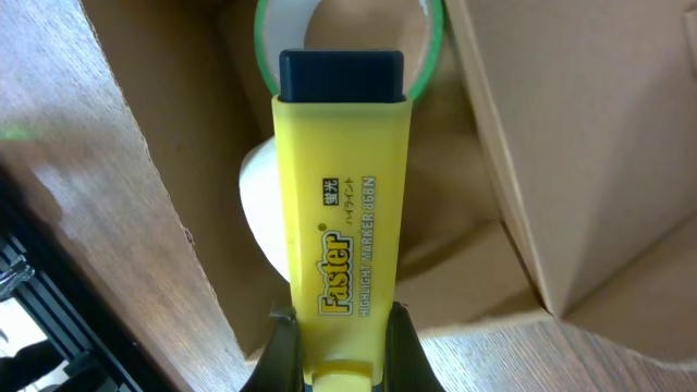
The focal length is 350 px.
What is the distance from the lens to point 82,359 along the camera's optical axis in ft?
1.046

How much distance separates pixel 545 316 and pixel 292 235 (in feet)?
0.336

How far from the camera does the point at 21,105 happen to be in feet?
0.962

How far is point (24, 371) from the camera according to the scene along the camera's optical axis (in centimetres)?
34.2

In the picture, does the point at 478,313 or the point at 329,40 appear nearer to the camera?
the point at 478,313

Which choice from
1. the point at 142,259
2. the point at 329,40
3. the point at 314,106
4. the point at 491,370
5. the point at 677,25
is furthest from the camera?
the point at 142,259

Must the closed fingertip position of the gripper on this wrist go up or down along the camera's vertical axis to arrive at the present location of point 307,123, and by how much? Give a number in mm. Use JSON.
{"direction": "up", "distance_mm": 48}

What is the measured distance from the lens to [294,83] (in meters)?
0.061

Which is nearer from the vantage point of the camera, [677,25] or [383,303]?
[383,303]

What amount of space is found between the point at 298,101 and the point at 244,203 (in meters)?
0.104

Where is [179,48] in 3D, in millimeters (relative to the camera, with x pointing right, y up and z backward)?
(-87, 77, -184)

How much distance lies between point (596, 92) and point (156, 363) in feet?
1.287

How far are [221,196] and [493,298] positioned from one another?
13.5 centimetres

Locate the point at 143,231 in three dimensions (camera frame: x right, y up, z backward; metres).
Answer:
(-0.169, -0.030, -0.294)

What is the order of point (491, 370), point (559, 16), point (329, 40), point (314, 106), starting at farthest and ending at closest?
1. point (491, 370)
2. point (329, 40)
3. point (559, 16)
4. point (314, 106)

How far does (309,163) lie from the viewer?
66mm

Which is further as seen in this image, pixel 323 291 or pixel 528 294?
pixel 528 294

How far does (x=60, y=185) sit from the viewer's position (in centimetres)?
30.5

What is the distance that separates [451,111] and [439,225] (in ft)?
0.232

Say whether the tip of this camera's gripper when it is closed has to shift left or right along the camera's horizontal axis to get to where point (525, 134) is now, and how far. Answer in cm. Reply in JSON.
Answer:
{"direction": "right", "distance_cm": 5.9}

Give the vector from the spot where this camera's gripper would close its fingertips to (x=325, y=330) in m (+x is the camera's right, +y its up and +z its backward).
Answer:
(-0.005, 0.003, 0.011)

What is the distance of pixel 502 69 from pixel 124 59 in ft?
0.489

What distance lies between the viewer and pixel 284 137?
65 mm

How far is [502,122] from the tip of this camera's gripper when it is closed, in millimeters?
78

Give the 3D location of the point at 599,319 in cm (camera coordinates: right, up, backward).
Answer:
(8.8, -4.3, -12.1)

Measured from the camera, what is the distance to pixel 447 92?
0.671ft

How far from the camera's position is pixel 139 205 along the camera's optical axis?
28.7cm
